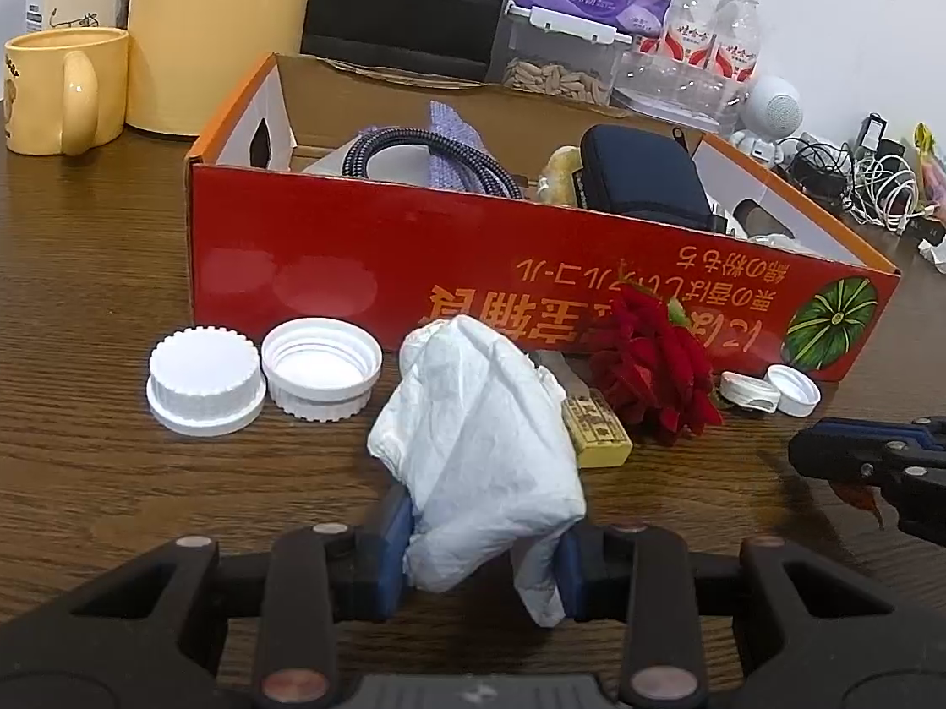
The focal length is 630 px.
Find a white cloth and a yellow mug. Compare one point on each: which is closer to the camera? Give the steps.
White cloth: pixel (474, 435), depth: about 13.4 cm
Yellow mug: pixel (61, 76), depth: about 31.1 cm
Comparison: 13.4 < 31.1
Closer: white cloth
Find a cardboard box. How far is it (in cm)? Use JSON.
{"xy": [281, 244], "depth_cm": 20.5}
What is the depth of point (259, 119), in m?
0.293
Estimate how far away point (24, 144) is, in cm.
33.2
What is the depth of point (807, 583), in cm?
8.1
